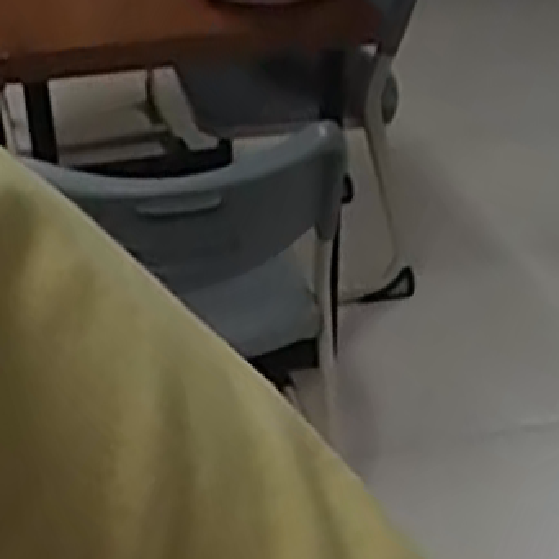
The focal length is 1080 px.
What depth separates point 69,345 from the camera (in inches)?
5.50

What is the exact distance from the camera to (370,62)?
2191mm

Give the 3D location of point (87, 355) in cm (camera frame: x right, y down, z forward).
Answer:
(-2.5, 1.0, 14.0)

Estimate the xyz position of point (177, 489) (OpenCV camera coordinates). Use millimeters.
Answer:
(-13, 28, 140)

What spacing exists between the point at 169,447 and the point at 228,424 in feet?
0.048

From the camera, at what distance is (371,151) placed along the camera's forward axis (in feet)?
7.476

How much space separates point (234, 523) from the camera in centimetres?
14.4

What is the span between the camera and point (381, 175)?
7.497 ft

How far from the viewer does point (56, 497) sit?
0.433 feet

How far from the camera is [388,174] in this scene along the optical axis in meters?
2.280

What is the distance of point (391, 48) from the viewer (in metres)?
2.177

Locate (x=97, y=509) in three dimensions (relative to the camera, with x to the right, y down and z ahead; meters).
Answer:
(-0.023, 0.029, 0.133)

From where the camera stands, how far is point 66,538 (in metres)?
0.131
